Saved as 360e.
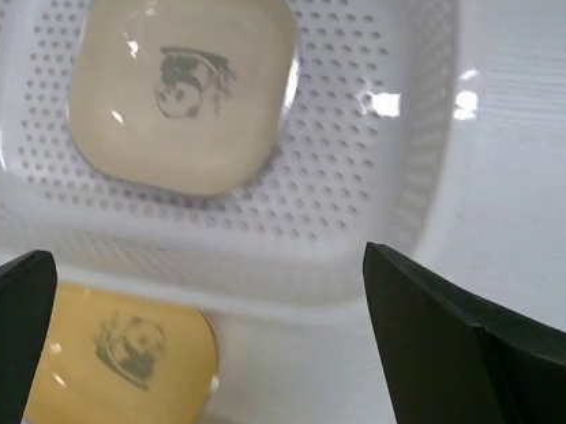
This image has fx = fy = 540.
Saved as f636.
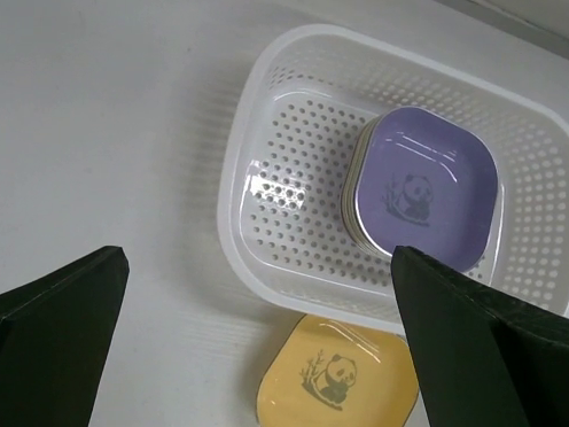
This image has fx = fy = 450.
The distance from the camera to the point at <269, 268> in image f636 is 42.5 cm.
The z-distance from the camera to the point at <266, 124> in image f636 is 43.6 cm.
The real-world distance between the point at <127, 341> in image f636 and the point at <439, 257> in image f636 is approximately 29.9 cm.
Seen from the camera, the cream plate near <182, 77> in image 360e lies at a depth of 36.1 cm.
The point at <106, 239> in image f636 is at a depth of 39.0 cm.
